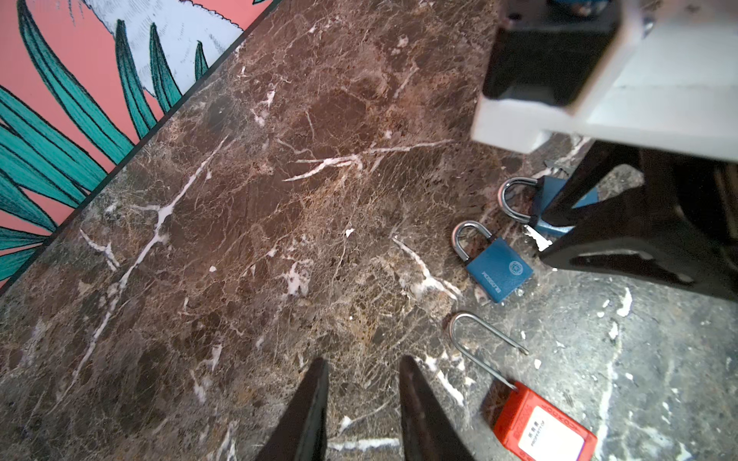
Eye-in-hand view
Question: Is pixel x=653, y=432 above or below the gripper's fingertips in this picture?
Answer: Below

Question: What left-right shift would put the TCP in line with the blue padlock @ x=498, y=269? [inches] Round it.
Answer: Right: 4 inches

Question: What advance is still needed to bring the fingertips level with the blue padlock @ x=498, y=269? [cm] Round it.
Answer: 10 centimeters

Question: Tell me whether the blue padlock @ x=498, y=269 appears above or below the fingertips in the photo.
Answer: Above

